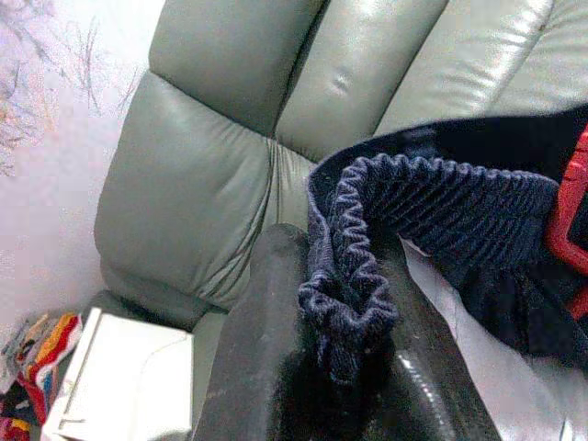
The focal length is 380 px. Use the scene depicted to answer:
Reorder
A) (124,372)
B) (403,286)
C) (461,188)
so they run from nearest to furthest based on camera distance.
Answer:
(403,286) → (461,188) → (124,372)

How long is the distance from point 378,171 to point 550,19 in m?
0.61

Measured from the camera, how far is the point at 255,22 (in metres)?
0.81

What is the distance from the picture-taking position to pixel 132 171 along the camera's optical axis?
917mm

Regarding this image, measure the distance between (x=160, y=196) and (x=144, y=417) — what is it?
1.627 ft

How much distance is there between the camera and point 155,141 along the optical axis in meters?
0.89

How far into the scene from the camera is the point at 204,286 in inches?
38.89

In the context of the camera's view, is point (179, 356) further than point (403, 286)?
Yes

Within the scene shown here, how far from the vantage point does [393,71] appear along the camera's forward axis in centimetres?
80.1

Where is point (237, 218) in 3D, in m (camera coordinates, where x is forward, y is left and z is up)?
(0.919, 0.146, 0.005)

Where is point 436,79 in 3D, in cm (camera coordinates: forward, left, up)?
(68.5, -25.8, 26.0)

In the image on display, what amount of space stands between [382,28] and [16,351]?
1393 mm

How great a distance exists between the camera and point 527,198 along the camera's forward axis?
107 mm

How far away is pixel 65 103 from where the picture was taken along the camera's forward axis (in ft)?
3.42

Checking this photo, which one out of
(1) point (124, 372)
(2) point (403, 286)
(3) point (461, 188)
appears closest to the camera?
(2) point (403, 286)

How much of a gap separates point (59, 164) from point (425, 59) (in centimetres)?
104.4

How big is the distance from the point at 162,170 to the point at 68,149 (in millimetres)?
415

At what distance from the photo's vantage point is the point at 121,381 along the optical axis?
850 mm

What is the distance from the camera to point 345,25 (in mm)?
812

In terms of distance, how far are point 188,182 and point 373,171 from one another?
863 mm

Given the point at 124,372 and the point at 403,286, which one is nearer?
the point at 403,286

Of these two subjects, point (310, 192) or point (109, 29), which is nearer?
point (310, 192)

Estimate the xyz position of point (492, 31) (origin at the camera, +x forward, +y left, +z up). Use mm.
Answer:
(595, -315, 303)
